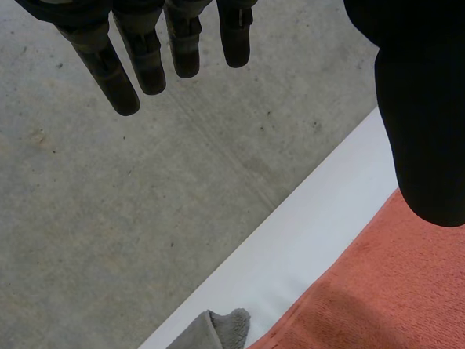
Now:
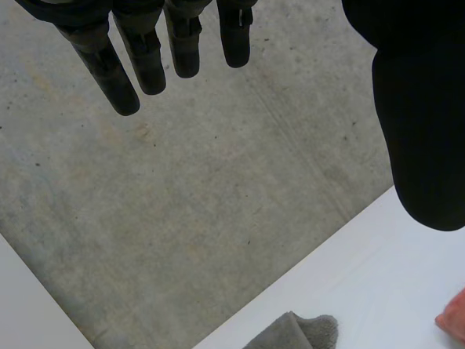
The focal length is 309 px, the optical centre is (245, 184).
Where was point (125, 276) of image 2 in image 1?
[34, 300]
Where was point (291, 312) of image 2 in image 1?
[207, 311]
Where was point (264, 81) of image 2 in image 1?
[172, 76]
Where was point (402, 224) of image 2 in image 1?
[316, 207]
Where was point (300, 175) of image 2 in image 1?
[219, 169]
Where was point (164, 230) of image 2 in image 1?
[75, 243]
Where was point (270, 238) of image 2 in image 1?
[195, 237]
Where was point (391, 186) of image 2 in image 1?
[312, 171]
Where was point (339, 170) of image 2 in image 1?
[258, 161]
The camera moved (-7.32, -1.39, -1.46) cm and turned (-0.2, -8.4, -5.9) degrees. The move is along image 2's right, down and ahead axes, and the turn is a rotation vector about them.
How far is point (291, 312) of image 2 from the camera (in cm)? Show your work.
In image 1: (207, 311)
Lens distortion: small
With the camera's turn undone = (207, 311) rotated by (0.2, 8.4, 5.9) degrees = (240, 306)
Shift in x = 240 − 291 = -51 px
Pixels from centre = 240 − 245 = -5 px
Depth = (focal length × move right − pixels from centre × move ahead) / shift = (309 × (-7.32) − (-5) × (-1.46)) / (-51) = (-2261.88 − 7.3) / (-51) = -2269.18 / (-51) = 44.5 cm
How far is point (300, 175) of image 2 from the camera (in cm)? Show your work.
In image 1: (219, 169)
Lens distortion: small
With the camera's turn undone = (219, 169) rotated by (0.2, 8.4, 5.9) degrees = (266, 168)
Shift in x = 266 − 300 = -34 px
Pixels from centre = 266 − 245 = 21 px
Depth = (focal length × move right − pixels from centre × move ahead) / shift = (309 × (-7.32) − 21 × (-1.46)) / (-34) = (-2261.88 − (-30.66)) / (-34) = -2231.22 / (-34) = 65.6 cm
